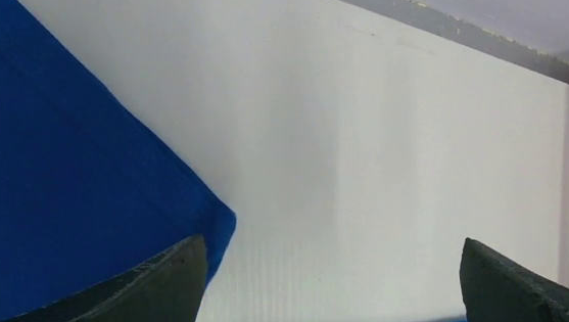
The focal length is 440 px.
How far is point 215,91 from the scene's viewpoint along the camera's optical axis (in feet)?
0.726

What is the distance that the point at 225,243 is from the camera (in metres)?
0.219

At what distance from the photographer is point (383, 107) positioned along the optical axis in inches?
11.01

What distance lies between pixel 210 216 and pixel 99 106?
0.221 ft

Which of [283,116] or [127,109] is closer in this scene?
[127,109]

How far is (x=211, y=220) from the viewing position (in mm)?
217

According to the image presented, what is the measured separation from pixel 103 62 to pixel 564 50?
388 millimetres

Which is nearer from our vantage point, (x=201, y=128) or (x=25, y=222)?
(x=25, y=222)

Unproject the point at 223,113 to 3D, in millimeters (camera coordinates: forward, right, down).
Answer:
(223, -29, -23)

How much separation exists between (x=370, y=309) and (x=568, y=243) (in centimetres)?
27.4

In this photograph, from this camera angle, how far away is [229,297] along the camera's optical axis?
0.718 ft

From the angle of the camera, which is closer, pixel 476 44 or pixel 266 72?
pixel 266 72

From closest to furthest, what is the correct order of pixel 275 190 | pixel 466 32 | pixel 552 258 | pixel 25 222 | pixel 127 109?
pixel 25 222 < pixel 127 109 < pixel 275 190 < pixel 466 32 < pixel 552 258

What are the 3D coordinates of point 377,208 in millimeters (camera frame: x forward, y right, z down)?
(274, 59, 30)

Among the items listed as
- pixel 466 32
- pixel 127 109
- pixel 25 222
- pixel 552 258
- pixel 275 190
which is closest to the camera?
pixel 25 222

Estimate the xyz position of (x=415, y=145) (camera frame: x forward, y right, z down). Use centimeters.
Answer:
(29.4, 8.9, -1.0)

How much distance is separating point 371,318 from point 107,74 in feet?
0.651

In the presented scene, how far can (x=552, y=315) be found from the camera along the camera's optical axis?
0.080 meters

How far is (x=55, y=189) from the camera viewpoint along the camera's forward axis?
0.603 ft

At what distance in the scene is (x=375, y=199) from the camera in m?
0.273

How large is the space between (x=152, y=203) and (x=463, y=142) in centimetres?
23.0

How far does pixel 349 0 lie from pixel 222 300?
0.189m

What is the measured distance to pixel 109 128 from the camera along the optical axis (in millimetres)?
196
